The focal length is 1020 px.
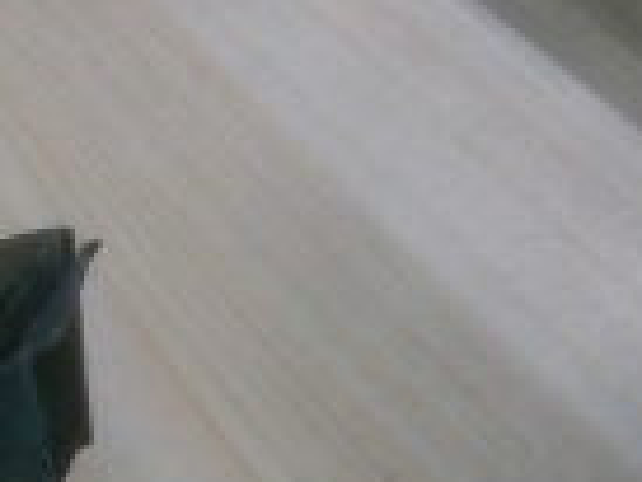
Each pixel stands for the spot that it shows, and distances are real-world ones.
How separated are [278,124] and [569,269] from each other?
0.048 metres

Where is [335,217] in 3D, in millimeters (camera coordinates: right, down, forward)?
(2, -3, 147)

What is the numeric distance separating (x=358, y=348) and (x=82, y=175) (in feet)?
0.169

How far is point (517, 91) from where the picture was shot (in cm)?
14.8

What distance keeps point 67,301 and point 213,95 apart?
7.2cm

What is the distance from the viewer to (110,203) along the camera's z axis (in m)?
0.155

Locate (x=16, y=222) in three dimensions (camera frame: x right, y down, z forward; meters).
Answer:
(-0.046, -0.003, 0.157)

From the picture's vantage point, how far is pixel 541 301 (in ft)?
0.450

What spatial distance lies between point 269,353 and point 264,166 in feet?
0.094

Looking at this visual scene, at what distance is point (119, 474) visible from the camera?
0.140 m

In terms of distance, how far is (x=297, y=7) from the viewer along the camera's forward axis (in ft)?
0.526

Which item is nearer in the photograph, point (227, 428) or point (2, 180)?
point (227, 428)

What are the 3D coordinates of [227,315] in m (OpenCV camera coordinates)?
(-0.013, 0.011, 0.145)

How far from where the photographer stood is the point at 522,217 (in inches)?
5.58

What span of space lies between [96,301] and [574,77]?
0.253ft

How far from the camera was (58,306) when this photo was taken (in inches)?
3.54

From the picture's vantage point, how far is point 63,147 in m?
0.160

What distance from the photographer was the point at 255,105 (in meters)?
0.156

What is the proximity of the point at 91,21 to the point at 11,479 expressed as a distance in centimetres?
10.4
